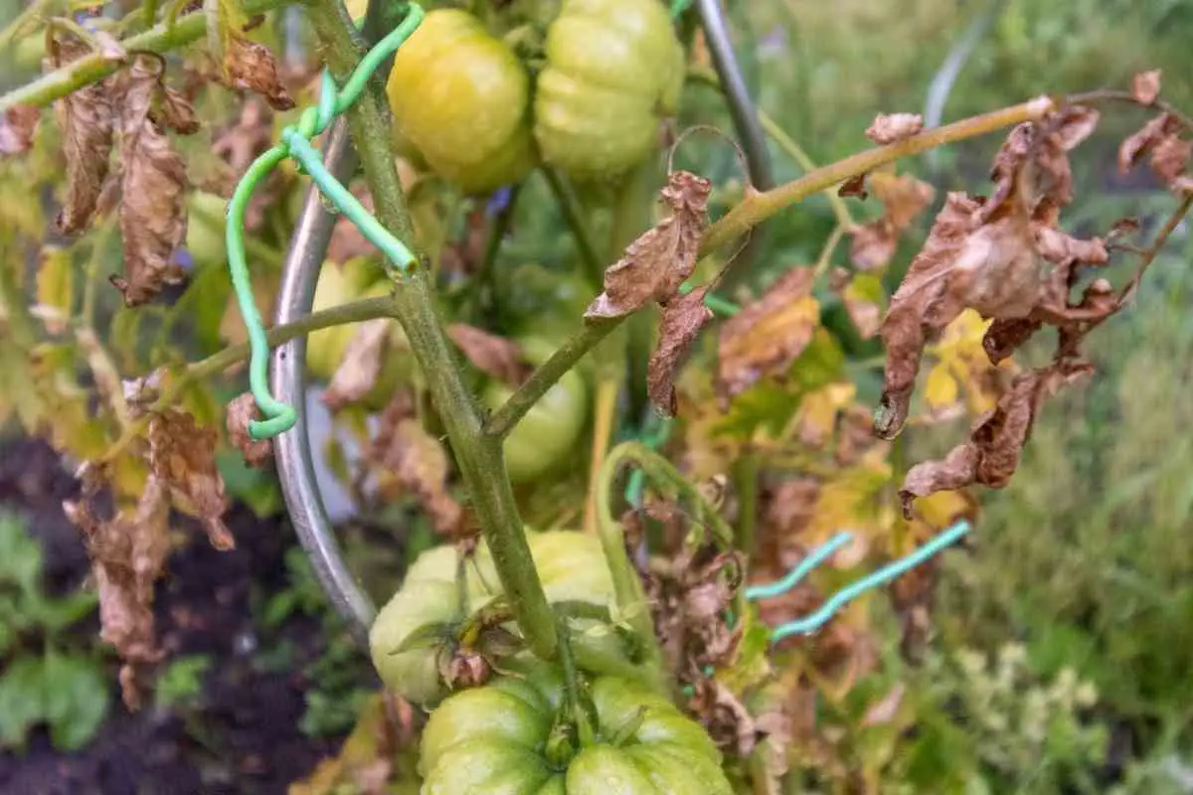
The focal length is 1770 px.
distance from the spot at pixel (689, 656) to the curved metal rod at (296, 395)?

155 millimeters

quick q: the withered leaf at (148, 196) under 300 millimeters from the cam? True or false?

false

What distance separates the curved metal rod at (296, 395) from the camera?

523 millimeters

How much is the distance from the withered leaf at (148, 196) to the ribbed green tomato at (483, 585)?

160 millimeters

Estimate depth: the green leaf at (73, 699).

991 millimeters

